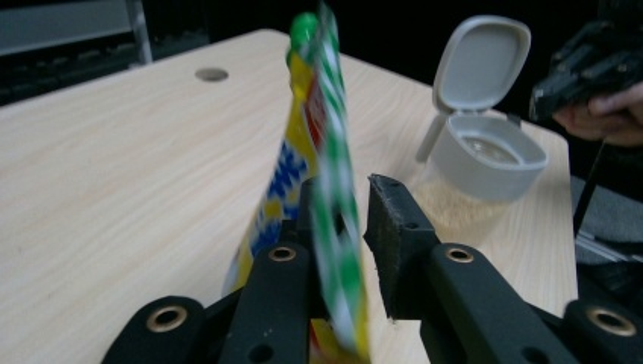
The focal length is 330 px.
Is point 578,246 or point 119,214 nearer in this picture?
point 119,214

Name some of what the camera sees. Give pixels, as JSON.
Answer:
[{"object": "pouch", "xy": [334, 152]}]

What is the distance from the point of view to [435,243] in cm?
7.6

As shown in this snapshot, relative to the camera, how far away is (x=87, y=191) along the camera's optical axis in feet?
0.968

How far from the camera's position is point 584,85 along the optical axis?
280 millimetres

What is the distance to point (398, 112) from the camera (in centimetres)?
50.2

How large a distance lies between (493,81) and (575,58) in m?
0.071

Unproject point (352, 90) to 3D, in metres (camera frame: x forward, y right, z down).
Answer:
(0.533, 0.050, -0.149)

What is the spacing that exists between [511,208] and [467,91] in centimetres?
15.7

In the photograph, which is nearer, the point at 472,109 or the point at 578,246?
the point at 472,109

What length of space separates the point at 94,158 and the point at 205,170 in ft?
0.358

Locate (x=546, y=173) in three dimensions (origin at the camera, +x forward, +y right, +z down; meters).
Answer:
(0.439, 0.302, -0.012)

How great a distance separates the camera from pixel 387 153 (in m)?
0.413

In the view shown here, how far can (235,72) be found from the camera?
521 mm

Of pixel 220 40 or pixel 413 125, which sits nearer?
pixel 413 125

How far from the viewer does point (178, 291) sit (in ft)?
0.783

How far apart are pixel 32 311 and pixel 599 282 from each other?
0.579 meters

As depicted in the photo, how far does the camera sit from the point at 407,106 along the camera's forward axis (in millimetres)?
521
